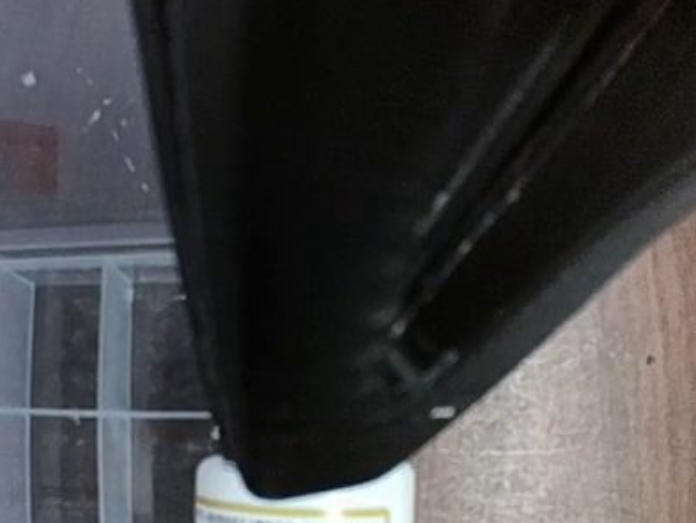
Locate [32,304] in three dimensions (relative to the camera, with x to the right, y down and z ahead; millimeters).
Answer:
(-74, 9, 126)

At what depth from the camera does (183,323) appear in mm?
128

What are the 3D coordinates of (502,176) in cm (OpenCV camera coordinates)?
(1.1, -0.6, 4.1)

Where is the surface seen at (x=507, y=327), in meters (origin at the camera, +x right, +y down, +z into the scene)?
(0.011, 0.005, 0.041)

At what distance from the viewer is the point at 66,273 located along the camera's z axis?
129 millimetres

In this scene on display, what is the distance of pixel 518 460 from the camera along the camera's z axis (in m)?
0.127

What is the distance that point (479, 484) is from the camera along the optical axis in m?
0.125

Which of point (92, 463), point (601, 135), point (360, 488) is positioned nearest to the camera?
point (601, 135)

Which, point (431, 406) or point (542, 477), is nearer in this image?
point (431, 406)

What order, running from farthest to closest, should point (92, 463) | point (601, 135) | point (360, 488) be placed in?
point (92, 463)
point (360, 488)
point (601, 135)

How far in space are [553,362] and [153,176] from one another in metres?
0.105

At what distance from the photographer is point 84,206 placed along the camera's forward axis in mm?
132

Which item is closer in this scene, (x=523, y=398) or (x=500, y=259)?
(x=500, y=259)

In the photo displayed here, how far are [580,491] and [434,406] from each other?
10.5 centimetres

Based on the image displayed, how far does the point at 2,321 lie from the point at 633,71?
0.448ft

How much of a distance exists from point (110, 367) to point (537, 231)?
0.110m

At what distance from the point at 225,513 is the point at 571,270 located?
0.057 meters

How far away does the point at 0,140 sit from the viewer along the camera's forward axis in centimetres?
10.8

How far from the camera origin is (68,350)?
12.4 cm

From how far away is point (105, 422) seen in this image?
12.1 cm

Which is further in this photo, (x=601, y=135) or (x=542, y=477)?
(x=542, y=477)

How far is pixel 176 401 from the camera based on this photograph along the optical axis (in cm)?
12.4
